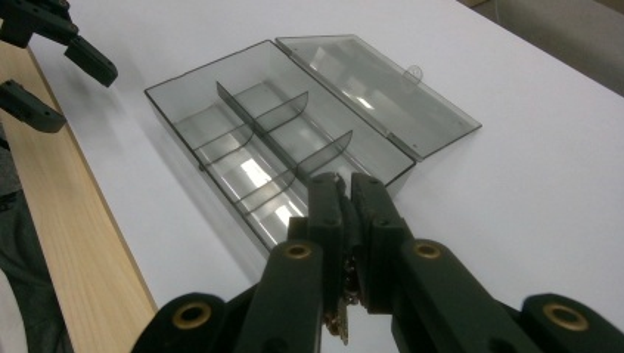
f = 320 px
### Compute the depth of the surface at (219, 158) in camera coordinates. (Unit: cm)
approximately 27.4 centimeters

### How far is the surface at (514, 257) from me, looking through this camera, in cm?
approximately 24.7 centimeters

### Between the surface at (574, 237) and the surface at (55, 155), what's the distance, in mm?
approximately 454 millimeters

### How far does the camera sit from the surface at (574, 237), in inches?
approximately 10.3 inches

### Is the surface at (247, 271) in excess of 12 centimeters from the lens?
yes

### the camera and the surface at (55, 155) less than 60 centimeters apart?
yes

